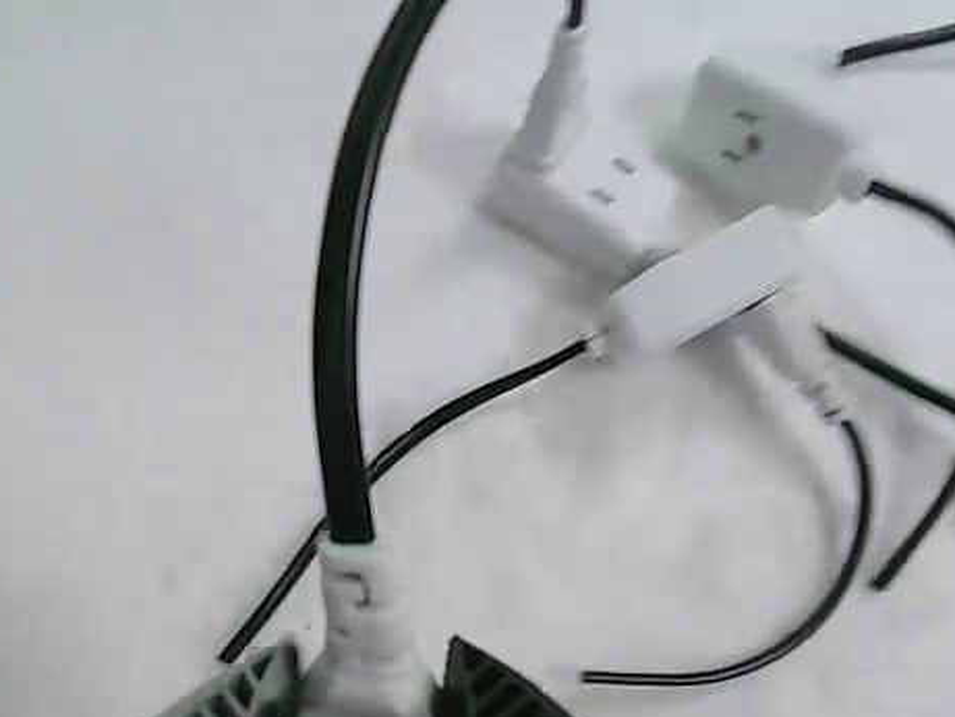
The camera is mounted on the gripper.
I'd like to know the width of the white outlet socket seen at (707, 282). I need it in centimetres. Maybe 2.0 cm.
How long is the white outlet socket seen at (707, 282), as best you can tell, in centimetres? About 5.2 cm.
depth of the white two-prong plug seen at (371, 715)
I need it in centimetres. Depth: 11.8 cm.
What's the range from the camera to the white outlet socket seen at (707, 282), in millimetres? That's 229 mm.
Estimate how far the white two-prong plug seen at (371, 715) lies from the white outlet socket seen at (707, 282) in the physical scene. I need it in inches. The distance is about 6.3 in.
